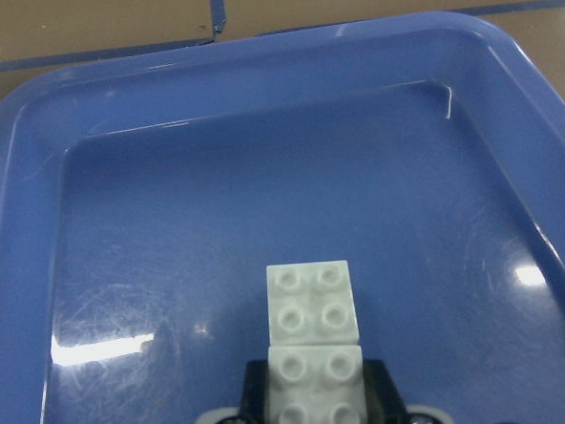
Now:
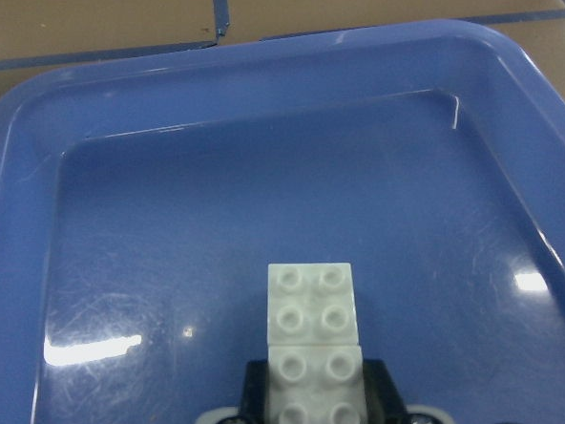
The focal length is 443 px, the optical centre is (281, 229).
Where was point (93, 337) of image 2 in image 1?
[99, 326]
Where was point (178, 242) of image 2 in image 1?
[180, 234]
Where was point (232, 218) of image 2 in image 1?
[231, 210]
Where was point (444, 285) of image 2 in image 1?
[438, 270]
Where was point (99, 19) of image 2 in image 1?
[98, 19]
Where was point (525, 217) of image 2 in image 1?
[517, 203]
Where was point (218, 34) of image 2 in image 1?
[214, 31]
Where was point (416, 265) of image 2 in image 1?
[411, 252]
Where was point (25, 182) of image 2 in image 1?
[30, 179]
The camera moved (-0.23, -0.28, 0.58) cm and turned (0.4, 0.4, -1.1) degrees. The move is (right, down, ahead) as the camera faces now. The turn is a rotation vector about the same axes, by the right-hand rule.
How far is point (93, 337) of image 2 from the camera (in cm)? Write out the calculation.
Same point in image 1: (99, 326)
Lens distortion: small
Corrected for the turn = (99, 326) rotated by (-0.4, -0.4, 1.1) degrees = (93, 326)
Shift in y = 326 − 337 = -11 px
Pixels from centre = 326 − 229 = 97 px
Depth = (focal length × move down − pixels from centre × move ahead) / shift = (443 × (-0.28) − 97 × 0.58) / (-11) = (-124.04 − 56.26) / (-11) = -180.3 / (-11) = 16.4 cm
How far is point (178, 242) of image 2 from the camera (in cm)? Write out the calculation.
Same point in image 1: (180, 234)
Lens distortion: small
Corrected for the turn = (180, 234) rotated by (-0.4, -0.4, 1.1) degrees = (177, 235)
Shift in y = 235 − 242 = -7 px, too small to triangulate
Estimated depth ≈ 19.6 cm
